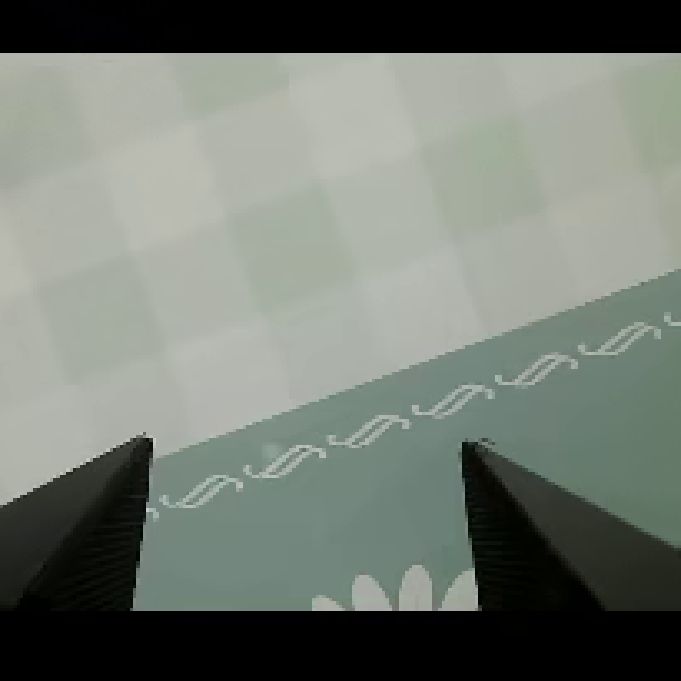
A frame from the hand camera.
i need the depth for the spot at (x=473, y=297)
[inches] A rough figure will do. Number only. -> 12
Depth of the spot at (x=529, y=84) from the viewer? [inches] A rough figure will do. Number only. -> 12
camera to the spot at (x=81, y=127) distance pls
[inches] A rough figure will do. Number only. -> 12
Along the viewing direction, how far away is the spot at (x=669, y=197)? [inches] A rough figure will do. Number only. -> 12
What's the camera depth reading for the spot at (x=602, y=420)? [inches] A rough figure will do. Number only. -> 12
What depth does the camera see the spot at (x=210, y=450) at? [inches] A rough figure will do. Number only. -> 12
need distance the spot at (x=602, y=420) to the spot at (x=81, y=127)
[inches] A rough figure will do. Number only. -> 9
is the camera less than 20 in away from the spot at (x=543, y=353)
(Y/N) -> Y.
